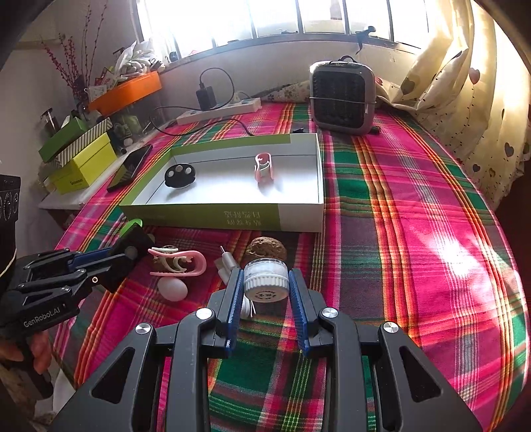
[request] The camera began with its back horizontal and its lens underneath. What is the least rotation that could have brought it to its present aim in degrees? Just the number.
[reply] 46
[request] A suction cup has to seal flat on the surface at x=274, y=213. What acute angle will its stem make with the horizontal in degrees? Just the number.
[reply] 1
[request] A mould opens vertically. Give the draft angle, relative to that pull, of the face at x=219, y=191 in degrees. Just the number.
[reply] 89
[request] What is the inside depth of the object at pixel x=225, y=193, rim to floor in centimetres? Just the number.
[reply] 4
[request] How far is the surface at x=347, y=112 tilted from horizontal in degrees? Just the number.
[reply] 85
